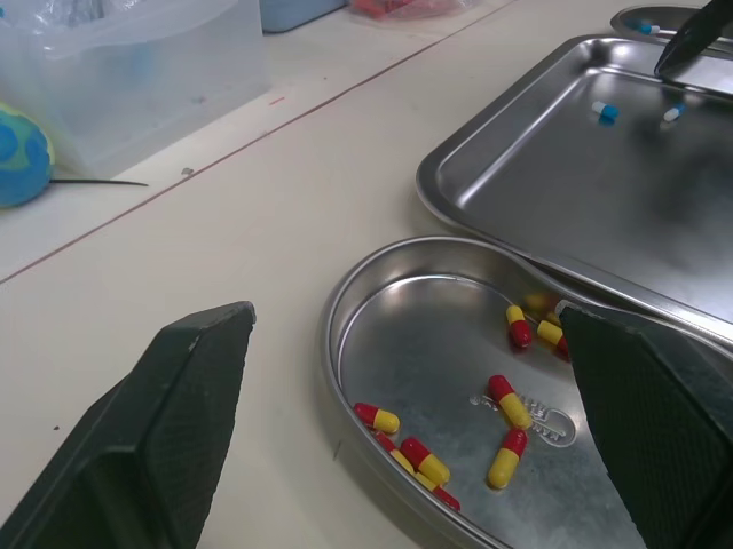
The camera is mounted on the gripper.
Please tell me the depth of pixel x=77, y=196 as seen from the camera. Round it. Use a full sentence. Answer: The camera's distance to pixel x=77, y=196 comes out to 28 cm.
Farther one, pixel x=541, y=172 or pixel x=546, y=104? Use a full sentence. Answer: Measured from the camera, the farther of pixel x=541, y=172 and pixel x=546, y=104 is pixel x=546, y=104.
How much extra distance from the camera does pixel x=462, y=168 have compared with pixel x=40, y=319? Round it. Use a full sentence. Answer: Along the optical axis, pixel x=462, y=168 is offset behind pixel x=40, y=319 by 6 cm.
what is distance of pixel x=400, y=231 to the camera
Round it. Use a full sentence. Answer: Pixel x=400, y=231 is at a depth of 25 cm.
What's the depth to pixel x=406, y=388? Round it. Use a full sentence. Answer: From where the picture was taken, pixel x=406, y=388 is about 18 cm away.
